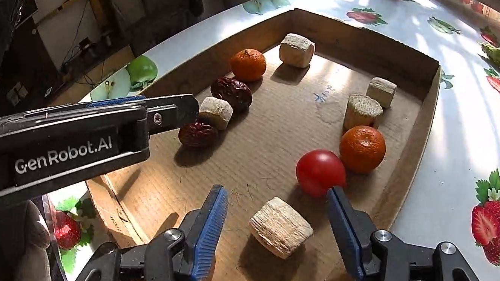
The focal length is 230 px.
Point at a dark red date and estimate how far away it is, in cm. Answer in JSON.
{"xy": [229, 89], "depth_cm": 18.9}
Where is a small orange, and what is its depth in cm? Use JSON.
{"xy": [361, 144], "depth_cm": 14.5}
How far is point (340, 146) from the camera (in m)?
0.160
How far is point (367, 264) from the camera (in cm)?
6.5
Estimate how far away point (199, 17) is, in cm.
166.7
